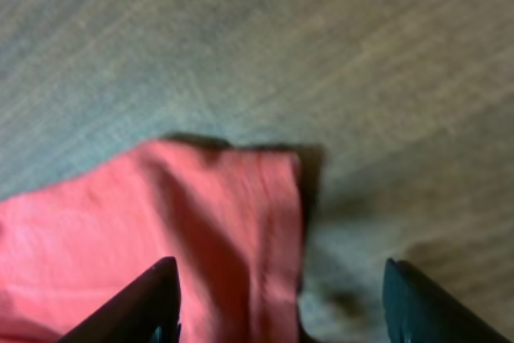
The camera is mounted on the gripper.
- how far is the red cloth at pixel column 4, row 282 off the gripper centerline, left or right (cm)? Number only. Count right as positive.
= -11.5
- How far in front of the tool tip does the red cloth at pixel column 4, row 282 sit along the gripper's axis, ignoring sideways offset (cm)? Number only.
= 4.8
